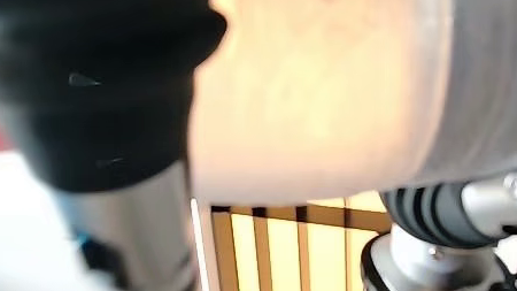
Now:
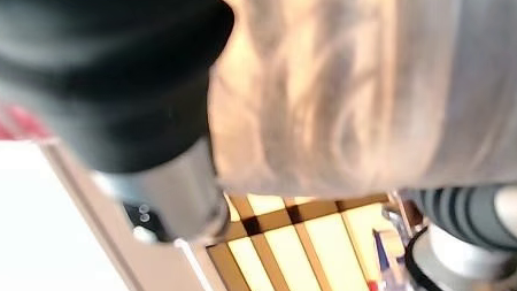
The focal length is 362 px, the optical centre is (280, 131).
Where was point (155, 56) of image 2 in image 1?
on the gripper
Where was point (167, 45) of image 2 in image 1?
on the gripper
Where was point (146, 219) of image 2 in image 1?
on the gripper
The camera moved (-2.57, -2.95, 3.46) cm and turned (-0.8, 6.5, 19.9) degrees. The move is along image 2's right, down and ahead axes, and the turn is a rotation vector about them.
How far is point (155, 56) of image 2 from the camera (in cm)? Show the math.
Same point in image 1: it moves with the camera, so can't triangulate
Depth by eye ≈ 6.3 cm
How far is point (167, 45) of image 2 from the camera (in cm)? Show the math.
Same point in image 1: it moves with the camera, so can't triangulate
Depth by eye ≈ 6.4 cm
